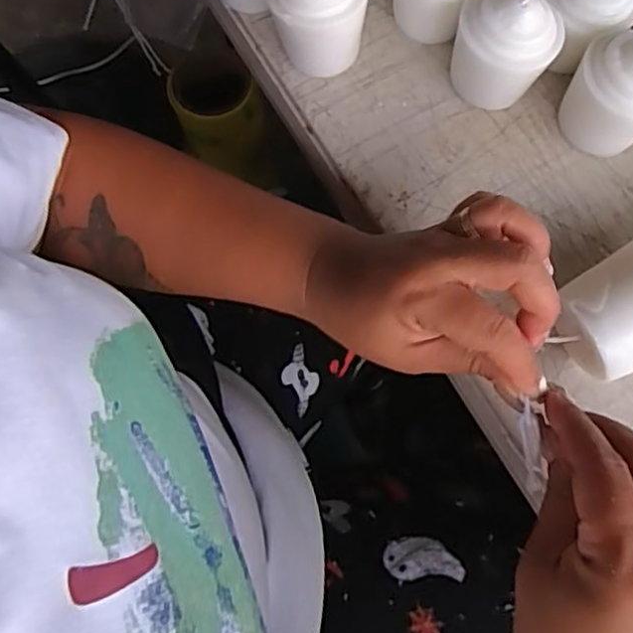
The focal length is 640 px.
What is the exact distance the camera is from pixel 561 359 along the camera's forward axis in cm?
34.3

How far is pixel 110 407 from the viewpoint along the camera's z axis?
25.3cm

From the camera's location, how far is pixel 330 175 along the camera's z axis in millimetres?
377

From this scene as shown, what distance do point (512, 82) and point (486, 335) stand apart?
154mm

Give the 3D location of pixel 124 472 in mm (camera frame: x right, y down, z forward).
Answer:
(-66, 50, 248)

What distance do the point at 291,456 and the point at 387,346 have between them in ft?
0.544

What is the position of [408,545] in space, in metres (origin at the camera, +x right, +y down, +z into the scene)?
(0.066, 0.146, 0.476)

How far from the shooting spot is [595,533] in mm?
243

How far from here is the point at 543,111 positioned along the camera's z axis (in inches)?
14.45

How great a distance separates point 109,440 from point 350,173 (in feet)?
0.645

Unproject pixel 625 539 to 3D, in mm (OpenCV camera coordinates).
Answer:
(109, 73, 236)

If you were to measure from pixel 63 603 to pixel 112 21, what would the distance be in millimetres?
1174

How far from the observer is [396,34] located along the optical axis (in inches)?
14.93

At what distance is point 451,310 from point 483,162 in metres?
0.133

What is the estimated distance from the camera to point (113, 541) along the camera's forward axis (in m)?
0.237

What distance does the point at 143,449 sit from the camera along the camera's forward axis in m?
0.259

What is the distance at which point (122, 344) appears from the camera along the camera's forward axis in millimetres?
271

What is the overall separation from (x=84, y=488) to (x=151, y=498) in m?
0.026
